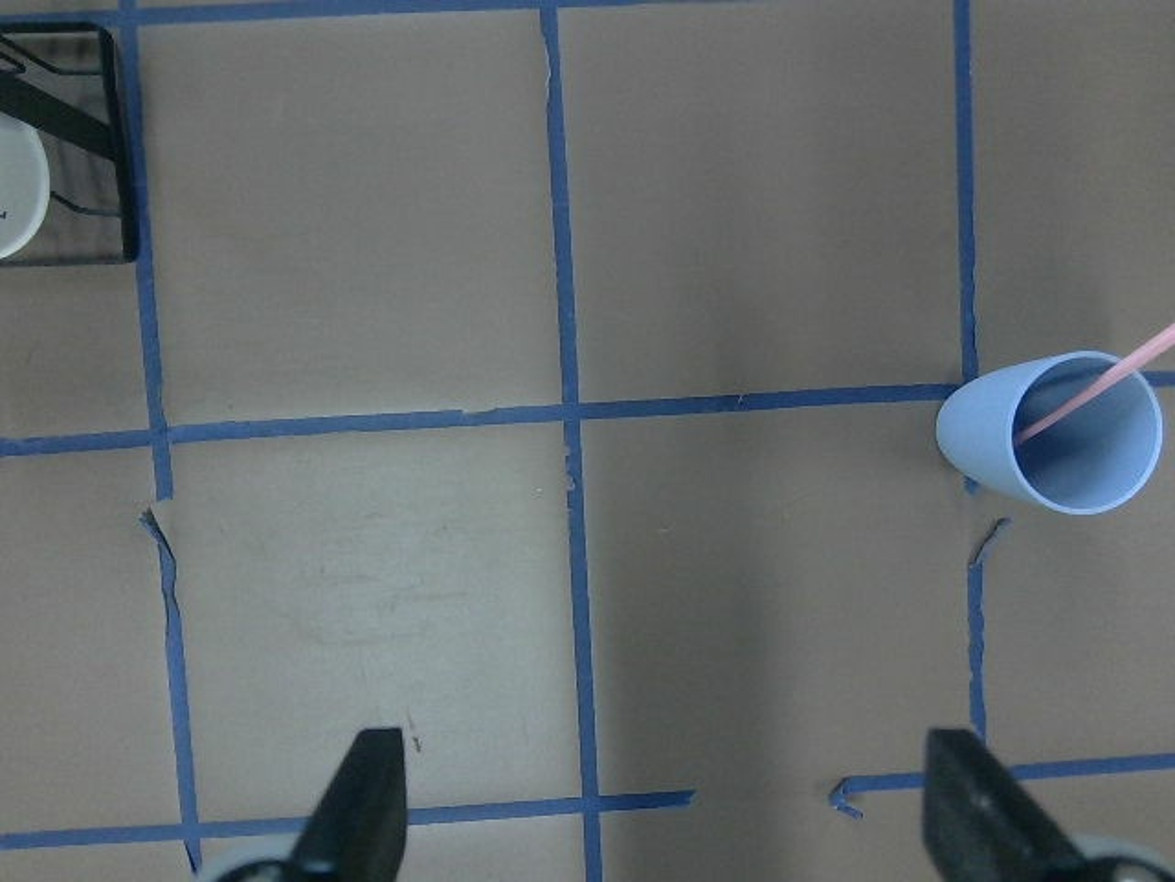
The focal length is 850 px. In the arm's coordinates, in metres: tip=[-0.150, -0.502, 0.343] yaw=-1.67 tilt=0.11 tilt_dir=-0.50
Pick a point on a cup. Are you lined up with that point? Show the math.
Cup: at (1087, 463)
Where the gripper would land: (592, 535)
Offset right in the picture: about 0.262 m
Offset up in the picture: about 0.040 m
Picture right, in the arm's axes = (cos(yaw), sin(yaw)) = (cos(-1.67), sin(-1.67)) = (-0.099, -0.995)
Picture up, in the arm's axes = (-sin(yaw), cos(yaw)) = (0.995, -0.099)
Move = offset right * picture right + offset up * picture up = 0.262 * (-0.099, -0.995) + 0.040 * (0.995, -0.099) = (0.014, -0.265) m
Goal = tip + move = (-0.150, -0.502) + (0.014, -0.265) = (-0.136, -0.767) m
Distance to move = sqrt(0.014^2 + (-0.265)^2) = 0.265 m
Lined up (within 0.02 m)? 0.265 >= 0.02, so no
